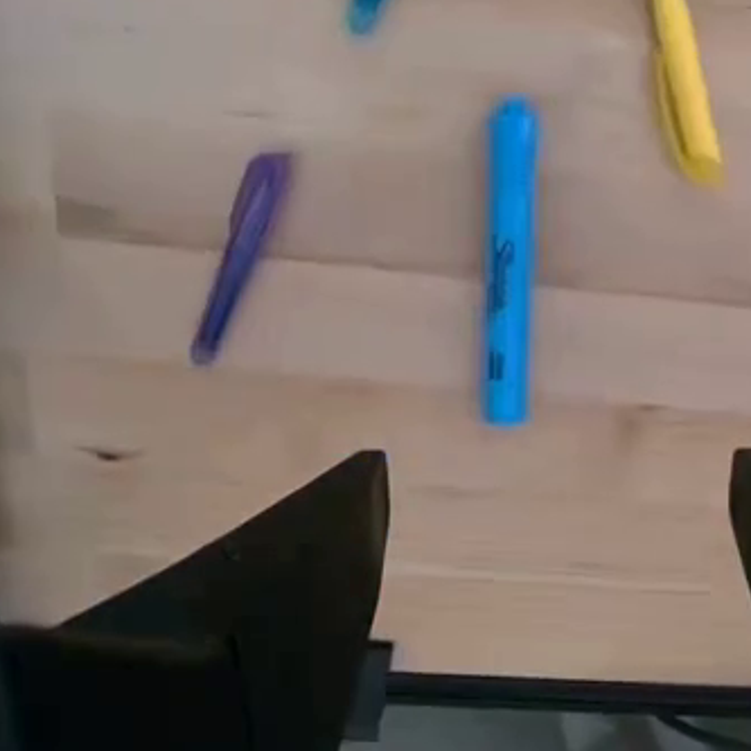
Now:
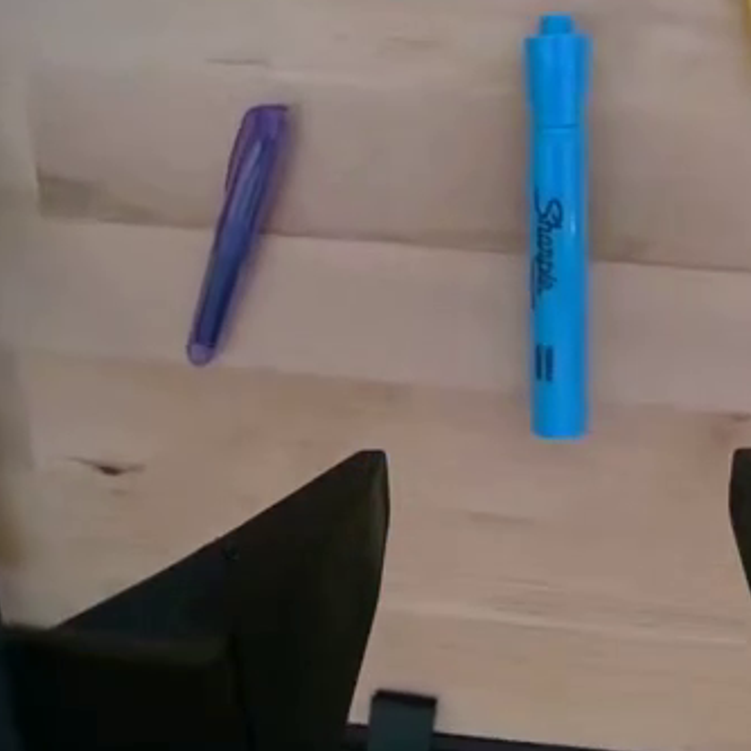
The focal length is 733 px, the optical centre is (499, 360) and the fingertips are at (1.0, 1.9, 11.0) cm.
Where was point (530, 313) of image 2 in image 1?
[484, 327]
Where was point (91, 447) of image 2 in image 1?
[91, 437]
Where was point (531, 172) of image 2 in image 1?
[489, 218]
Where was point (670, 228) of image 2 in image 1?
[596, 262]
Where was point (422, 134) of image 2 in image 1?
[401, 182]
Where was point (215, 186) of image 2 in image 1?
[222, 216]
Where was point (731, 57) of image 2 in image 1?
[645, 136]
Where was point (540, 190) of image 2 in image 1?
[497, 233]
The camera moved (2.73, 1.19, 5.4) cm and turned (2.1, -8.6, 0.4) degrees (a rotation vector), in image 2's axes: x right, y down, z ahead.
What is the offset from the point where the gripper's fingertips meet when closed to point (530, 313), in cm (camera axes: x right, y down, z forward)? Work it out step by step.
In image 1: (484, 327)
Lens distortion: small
Without the rotation = (484, 327) rotated by (-2.1, 8.6, -0.4) degrees = (594, 353)
Shift in x = 594 - 530 = 64 px
Pixels from centre = 594 - 499 = 95 px
Depth = (focal length * move right - pixels from centre * move ahead) / shift = (733 * 2.73 - 95 * 5.4) / 64 = (2001.09 - 513) / 64 = 1488.09 / 64 = 23.3 cm
Right of the camera = (x - centre x) * depth / focal length = (530 - 499) * 23.3 / 733 = 1.0 cm
Down from the camera = (y - centre y) * depth / focal length = (313 - 360) * 23.3 / 733 = -1.5 cm
Offset = (right, down, depth) - fingertips = (1.0, -1.5, 23.3) - (1.0, 1.9, 11.0) = (0.0, -3.4, 12.3) cm
Is that point where the fingertips would close? no
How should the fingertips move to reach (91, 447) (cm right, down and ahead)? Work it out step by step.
In image 1: (91, 437)
Lens distortion: small
Without the rotation = (91, 437) rotated by (-2.1, 8.6, -0.4) degrees = (224, 461)
Shift in x = 224 - 91 = 133 px
Pixels from centre = 224 - 499 = -275 px
Depth = (focal length * move right - pixels from centre * move ahead) / shift = (733 * 2.73 - (-275) * 5.4) / 133 = (2001.09 - (-1485)) / 133 = 3486.09 / 133 = 26.2 cm
Right of the camera = (x - centre x) * depth / focal length = (91 - 499) * 26.2 / 733 = -14.6 cm
Down from the camera = (y - centre y) * depth / focal length = (447 - 360) * 26.2 / 733 = 3.1 cm
Offset = (right, down, depth) - fingertips = (-14.6, 3.1, 26.2) - (1.0, 1.9, 11.0) = (-15.6, 1.2, 15.2) cm
Is that point where the fingertips would close? no
